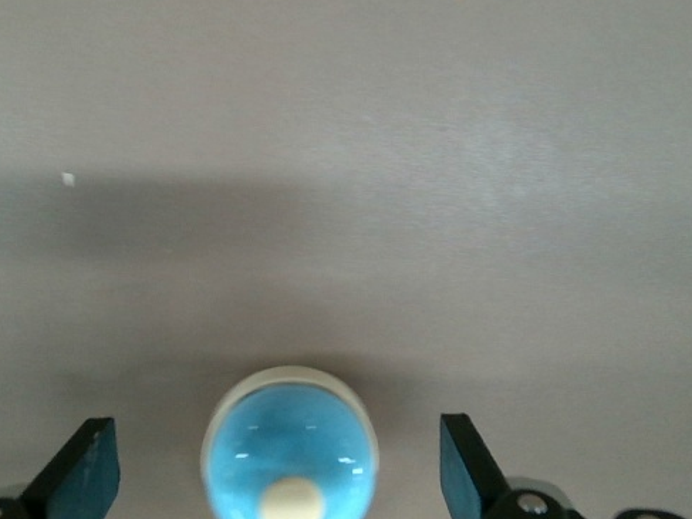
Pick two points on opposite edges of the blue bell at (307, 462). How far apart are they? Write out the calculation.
True size ≈ 5.9 cm
Edges: (202, 462), (377, 462)
Apparent size = 377 - 202 = 175 px
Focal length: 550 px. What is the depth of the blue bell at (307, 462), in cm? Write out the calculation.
Depth = focal length * true size / apparent size = 550 * 5.9 / 175 = 18.5 cm
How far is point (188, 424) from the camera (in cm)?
21.2
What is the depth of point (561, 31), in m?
0.204
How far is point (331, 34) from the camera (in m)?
0.203
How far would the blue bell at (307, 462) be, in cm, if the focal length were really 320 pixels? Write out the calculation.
Depth = focal length * true size / apparent size = 320 * 5.9 / 175 = 10.8 cm
